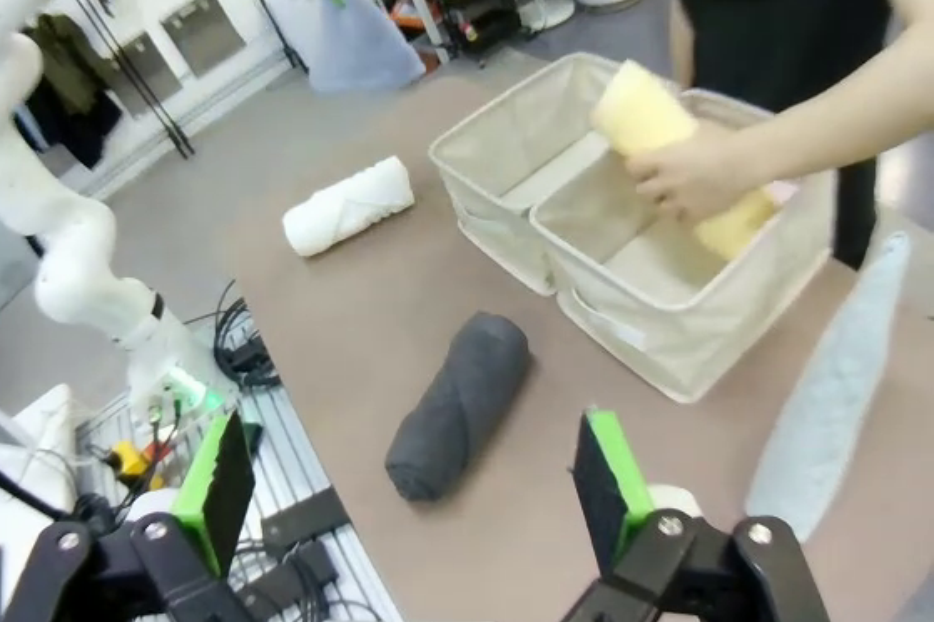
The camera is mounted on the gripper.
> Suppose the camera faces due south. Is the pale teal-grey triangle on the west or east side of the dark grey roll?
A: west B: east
A
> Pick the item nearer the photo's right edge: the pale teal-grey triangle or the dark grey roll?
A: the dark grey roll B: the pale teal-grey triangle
B
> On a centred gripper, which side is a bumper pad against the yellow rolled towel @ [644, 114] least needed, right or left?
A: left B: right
A
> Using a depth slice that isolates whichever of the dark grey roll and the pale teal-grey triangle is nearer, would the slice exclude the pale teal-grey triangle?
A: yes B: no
B
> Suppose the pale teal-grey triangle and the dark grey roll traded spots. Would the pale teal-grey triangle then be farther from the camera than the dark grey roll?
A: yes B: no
A
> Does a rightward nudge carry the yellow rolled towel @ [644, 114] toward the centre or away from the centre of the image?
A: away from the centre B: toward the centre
A
